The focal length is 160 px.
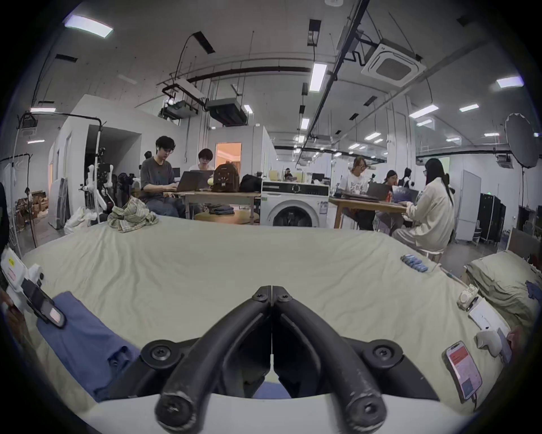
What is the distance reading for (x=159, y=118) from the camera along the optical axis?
12.851 ft

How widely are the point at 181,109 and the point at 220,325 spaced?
638.8cm

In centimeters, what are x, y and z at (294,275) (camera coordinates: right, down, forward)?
(6.9, 17.3, 45.9)

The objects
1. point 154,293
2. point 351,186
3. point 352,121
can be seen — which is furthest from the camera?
point 352,121

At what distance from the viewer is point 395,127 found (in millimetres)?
4349

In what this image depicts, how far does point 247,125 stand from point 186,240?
632.2 cm

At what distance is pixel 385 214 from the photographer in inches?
78.79

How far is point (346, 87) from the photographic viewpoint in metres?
4.573

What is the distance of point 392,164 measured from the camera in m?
4.856

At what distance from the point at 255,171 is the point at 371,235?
575.8cm

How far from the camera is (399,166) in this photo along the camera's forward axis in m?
4.596

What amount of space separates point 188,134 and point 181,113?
927mm

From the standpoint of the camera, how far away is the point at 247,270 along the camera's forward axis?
471 millimetres

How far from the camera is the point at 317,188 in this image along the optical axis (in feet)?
4.276

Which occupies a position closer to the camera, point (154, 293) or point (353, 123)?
point (154, 293)

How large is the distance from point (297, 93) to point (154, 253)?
302.28 inches

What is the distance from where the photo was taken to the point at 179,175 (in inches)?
198.86

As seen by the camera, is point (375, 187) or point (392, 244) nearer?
point (392, 244)

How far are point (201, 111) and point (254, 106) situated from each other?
249.5cm

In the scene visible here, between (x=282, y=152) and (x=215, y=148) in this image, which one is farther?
(x=282, y=152)

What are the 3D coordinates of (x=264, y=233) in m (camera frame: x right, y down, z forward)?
(-0.035, 0.085, 0.847)

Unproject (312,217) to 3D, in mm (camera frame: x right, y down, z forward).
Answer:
(365, 7, 1365)

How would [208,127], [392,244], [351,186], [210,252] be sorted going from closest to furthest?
[210,252]
[392,244]
[351,186]
[208,127]
